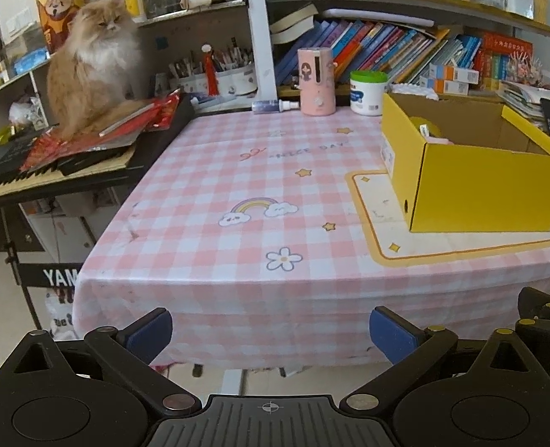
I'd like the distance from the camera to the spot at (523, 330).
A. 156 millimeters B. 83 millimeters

B

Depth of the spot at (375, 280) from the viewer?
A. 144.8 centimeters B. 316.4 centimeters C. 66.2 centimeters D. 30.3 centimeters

D

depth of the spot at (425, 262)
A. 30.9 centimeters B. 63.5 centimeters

A

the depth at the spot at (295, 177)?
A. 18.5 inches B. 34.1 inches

A

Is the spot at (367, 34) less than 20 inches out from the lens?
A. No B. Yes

A

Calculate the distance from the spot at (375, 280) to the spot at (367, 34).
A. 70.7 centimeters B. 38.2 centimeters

A

